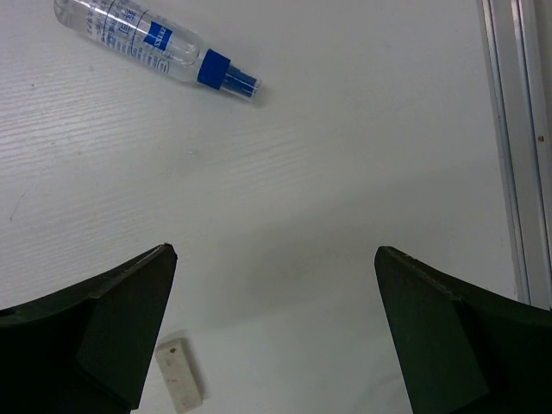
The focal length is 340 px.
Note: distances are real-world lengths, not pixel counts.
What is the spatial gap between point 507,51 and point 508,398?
334 millimetres

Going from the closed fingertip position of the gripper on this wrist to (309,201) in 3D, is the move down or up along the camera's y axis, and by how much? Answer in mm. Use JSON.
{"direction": "up", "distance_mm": 24}

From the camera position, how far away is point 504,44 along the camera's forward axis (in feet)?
0.97

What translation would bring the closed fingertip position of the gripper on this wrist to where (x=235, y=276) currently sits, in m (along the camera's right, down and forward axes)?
(-0.028, 0.033, 0.111)

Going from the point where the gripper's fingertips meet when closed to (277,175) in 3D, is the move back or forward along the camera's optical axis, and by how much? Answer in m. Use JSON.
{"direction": "forward", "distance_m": 0.110}

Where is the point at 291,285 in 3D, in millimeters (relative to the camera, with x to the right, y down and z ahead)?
(15, 64, 270)

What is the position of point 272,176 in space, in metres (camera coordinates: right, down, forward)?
(-0.001, -0.022, 0.258)

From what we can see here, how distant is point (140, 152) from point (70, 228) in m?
0.07

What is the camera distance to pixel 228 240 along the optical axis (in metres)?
0.26

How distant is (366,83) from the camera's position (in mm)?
264

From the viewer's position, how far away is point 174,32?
0.682 feet

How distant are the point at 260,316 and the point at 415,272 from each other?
7.22 inches

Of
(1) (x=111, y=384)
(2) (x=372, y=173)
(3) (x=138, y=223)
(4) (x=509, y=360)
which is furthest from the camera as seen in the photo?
(2) (x=372, y=173)

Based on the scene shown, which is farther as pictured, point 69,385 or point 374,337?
point 374,337

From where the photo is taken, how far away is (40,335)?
0.07m

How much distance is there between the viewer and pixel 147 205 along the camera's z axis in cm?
24.3

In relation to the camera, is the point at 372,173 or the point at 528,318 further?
the point at 372,173

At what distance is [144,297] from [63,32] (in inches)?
7.94

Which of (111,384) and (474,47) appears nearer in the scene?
(111,384)

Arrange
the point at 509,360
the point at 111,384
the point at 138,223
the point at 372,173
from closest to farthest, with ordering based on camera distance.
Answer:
the point at 509,360
the point at 111,384
the point at 138,223
the point at 372,173

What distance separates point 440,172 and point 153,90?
0.23 meters

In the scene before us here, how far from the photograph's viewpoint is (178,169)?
24.4 centimetres

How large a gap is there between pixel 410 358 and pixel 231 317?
17.6cm

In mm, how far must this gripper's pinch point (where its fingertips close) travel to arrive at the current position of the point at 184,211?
119

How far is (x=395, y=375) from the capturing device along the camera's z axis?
29.7 cm

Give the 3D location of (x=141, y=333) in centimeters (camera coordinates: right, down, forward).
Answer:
(-4.5, 4.4, 11.6)

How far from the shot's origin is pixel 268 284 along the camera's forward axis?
26.6 cm
